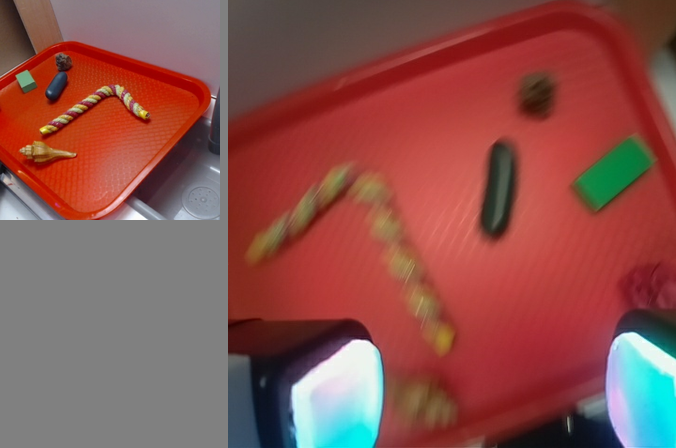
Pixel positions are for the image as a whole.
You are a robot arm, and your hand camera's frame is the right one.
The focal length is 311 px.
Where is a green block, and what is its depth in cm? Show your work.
Location: (613, 173)
Edge pixels: (581, 199), (646, 147)
Apparent size = sqrt((646 - 581)^2 + (199 - 147)^2) = 83 px
True size: about 6.8 cm
Distance from the camera = focal length * true size / apparent size = 311 * 6.8 / 83 = 25.5 cm
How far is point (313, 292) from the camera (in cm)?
24.7
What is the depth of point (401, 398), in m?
0.23
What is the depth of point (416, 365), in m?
0.24
